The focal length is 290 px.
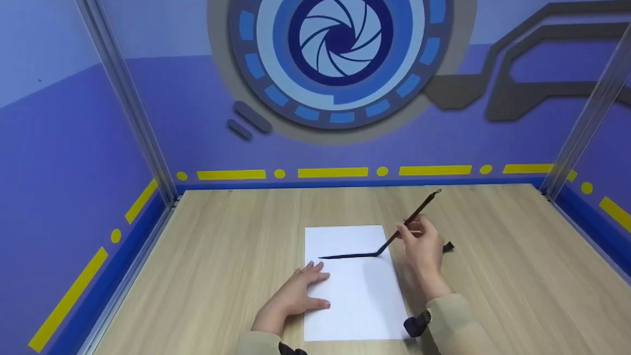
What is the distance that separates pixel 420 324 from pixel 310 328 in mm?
210

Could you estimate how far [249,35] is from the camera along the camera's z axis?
26.45 inches

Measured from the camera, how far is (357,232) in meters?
0.780

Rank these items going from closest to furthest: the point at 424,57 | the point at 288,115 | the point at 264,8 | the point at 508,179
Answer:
1. the point at 264,8
2. the point at 424,57
3. the point at 288,115
4. the point at 508,179

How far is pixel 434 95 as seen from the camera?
2.517 feet

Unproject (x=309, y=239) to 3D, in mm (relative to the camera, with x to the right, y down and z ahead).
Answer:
(-17, 163, 761)

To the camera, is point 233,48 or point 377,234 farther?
point 377,234

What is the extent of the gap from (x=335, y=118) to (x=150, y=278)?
0.612 meters

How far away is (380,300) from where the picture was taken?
616mm

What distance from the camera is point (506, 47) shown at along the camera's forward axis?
2.259 feet

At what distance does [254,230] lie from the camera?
2.602 feet

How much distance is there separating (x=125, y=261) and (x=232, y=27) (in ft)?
2.137

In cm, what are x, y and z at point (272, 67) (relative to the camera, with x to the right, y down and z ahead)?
(-10.8, -27.5, 71.9)

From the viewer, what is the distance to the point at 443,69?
72.3 cm

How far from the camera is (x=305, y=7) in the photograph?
2.082 ft

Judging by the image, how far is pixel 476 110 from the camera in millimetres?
792

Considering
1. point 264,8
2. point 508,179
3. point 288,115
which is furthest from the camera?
point 508,179

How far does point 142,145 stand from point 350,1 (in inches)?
26.10

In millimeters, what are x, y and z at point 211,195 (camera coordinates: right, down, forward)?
(-334, 57, 920)

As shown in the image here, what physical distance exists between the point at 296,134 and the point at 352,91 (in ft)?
0.651

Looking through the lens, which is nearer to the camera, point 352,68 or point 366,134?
point 352,68

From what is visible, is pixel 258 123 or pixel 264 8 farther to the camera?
pixel 258 123

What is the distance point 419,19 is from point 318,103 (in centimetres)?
30.0
